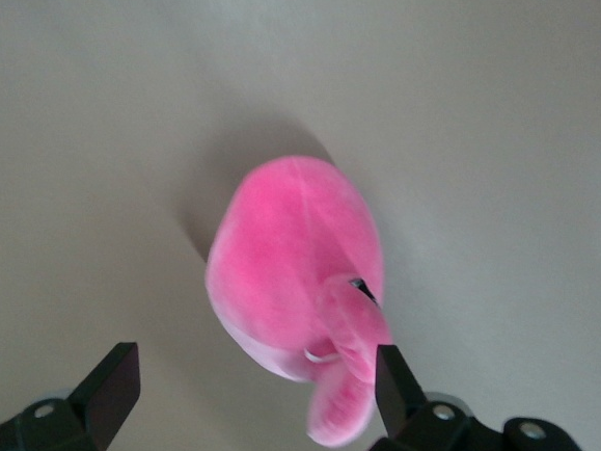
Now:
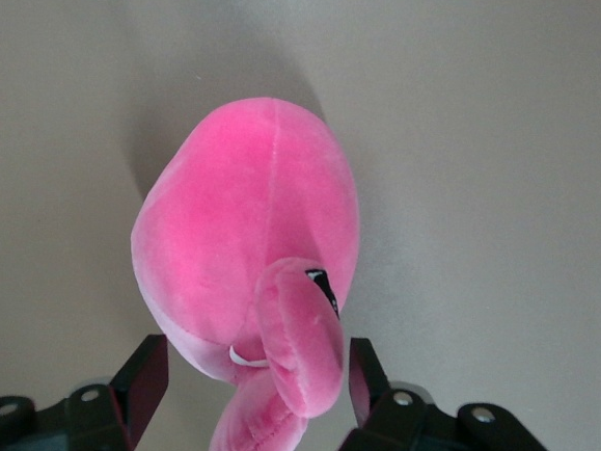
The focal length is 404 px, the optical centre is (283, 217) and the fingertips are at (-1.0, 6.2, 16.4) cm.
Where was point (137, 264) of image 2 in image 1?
[218, 305]
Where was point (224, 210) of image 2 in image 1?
[278, 251]
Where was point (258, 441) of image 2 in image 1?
[343, 409]
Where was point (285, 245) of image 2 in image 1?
[329, 267]
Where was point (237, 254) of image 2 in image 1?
[295, 280]
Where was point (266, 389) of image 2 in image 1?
[340, 373]
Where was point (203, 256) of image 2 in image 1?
[271, 287]
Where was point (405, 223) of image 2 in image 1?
[415, 226]
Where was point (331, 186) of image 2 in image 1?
[351, 215]
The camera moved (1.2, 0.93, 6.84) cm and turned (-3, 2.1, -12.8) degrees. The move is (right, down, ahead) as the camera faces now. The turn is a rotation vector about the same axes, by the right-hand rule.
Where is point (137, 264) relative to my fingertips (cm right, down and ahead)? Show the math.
Same point in image 1: (218, 305)
Lens distortion: small
Corrected for the turn = (218, 305) rotated by (3, -2.1, 12.8) degrees = (188, 266)
Shift in x = 188 − 137 = 51 px
Pixels from centre = 188 − 283 = -95 px
Depth = (focal length × move right − pixels from centre × move ahead) ÷ shift = (404 × 1.2 − (-95) × 6.84) ÷ 51 = (484.8 − (-649.8)) ÷ 51 = 1134.6 ÷ 51 = 22.2 cm
Right of the camera = (x − centre x) × depth ÷ focal length = (137 − 283) × 22.2 ÷ 404 = -8.0 cm
Down from the camera = (y − centre y) × depth ÷ focal length = (264 − 217) × 22.2 ÷ 404 = 2.6 cm
Offset = (right, down, depth) − fingertips = (-8.0, 2.6, 22.2) − (-1.0, 6.2, 16.4) = (-7.0, -3.6, 5.8) cm
Between the fingers? no
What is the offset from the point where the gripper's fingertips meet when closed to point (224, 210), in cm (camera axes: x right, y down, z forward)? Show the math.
Same point in image 1: (278, 251)
Lens distortion: small
Corrected for the turn = (278, 251) rotated by (3, -2.1, 12.8) degrees = (258, 226)
Shift in x = 258 − 224 = 34 px
Pixels from centre = 258 − 283 = -25 px
Depth = (focal length × move right − pixels from centre × move ahead) ÷ shift = (404 × 1.2 − (-25) × 6.84) ÷ 34 = (484.8 − (-171)) ÷ 34 = 655.8 ÷ 34 = 19.3 cm
Right of the camera = (x − centre x) × depth ÷ focal length = (224 − 283) × 19.3 ÷ 404 = -2.8 cm
Down from the camera = (y − centre y) × depth ÷ focal length = (210 − 217) × 19.3 ÷ 404 = -0.3 cm
Offset = (right, down, depth) − fingertips = (-2.8, -0.3, 19.3) − (-1.0, 6.2, 16.4) = (-1.8, -6.5, 2.9) cm
Between the fingers? no
